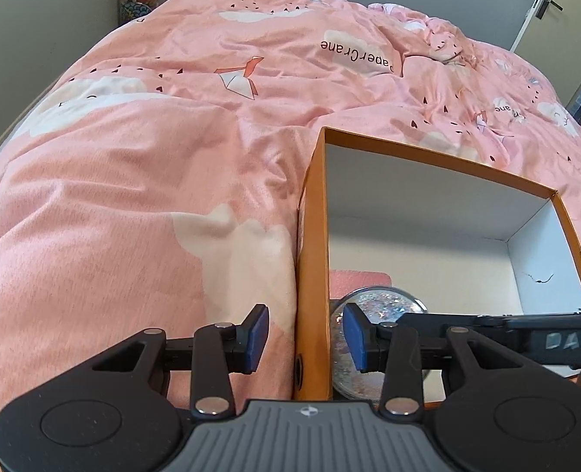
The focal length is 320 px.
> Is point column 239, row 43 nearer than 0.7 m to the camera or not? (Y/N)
Y
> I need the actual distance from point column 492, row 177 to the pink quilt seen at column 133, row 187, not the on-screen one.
A string stretched from point column 492, row 177 to the pink quilt seen at column 133, row 187 would measure 0.338 m.
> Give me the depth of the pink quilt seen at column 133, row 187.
From the viewpoint of this photo, the pink quilt seen at column 133, row 187 is 0.214 m away.
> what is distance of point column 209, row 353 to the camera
Point column 209, row 353 has a depth from the camera of 0.083 m.
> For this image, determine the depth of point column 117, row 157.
The distance from the camera to point column 117, row 157 is 0.220 m.
